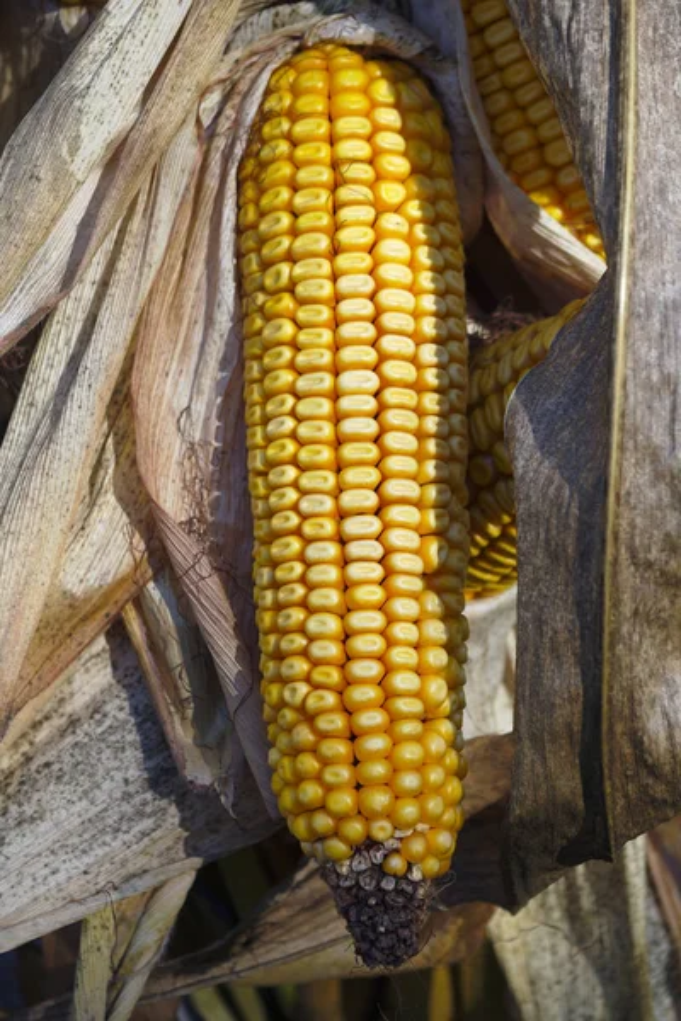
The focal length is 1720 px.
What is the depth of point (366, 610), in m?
0.361
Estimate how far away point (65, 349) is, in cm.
40.3
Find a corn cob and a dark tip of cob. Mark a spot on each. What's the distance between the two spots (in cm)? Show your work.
Corn cob: at (361, 473), depth: about 36.7 cm
Dark tip of cob: at (378, 906), depth: about 35.5 cm
Offset in the image plane: about 8.9 cm
Depth offset = 36.7 - 35.5 = 1.2 cm
Total distance = sqrt(offset in the image plane^2 + depth offset^2) = sqrt(8.9^2 + 1.2^2) = 9.0 cm
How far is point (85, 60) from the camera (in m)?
0.380
